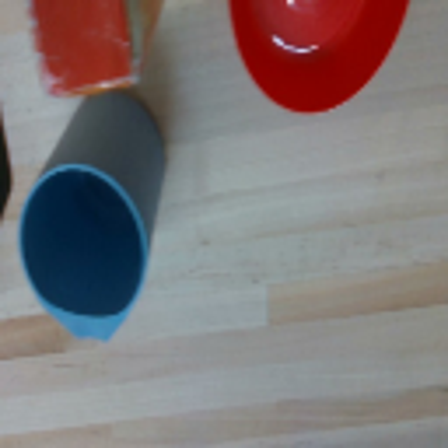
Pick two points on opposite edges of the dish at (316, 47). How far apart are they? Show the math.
True size ≈ 9.3 cm
Edges: (243, 56), (383, 56)
Apparent size = 383 - 243 = 140 px
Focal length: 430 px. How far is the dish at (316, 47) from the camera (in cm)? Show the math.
Distance = focal length * true size / apparent size = 430 * 9.3 / 140 = 28.6 cm
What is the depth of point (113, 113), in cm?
29.6
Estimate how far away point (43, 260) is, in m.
0.275
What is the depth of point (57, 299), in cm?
27.2
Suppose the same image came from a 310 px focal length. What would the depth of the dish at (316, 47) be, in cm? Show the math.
Distance = focal length * true size / apparent size = 310 * 9.3 / 140 = 20.6 cm
